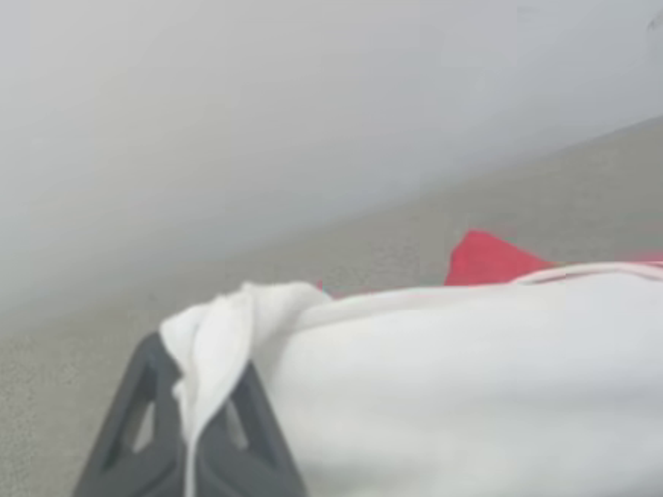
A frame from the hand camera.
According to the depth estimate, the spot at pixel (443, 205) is 0.635 meters from the camera.
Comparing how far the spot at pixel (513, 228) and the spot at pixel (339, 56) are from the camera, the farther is the spot at pixel (339, 56).
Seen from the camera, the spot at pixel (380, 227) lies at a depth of 0.609 meters.
